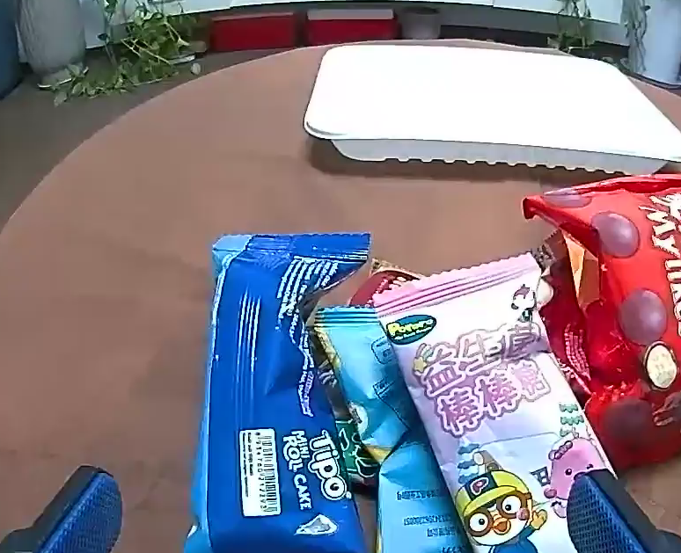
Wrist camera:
Distance from camera: which is greater, the spot at pixel (x=243, y=80) or the blue roll cake at (x=273, y=407)?
Answer:
The spot at pixel (x=243, y=80).
What is the distance between the camera and the spot at pixel (x=212, y=240), in millimetres?
Answer:
331 mm.
What's the depth to the spot at pixel (x=232, y=14), in millimetres?
Answer:
2125 mm.
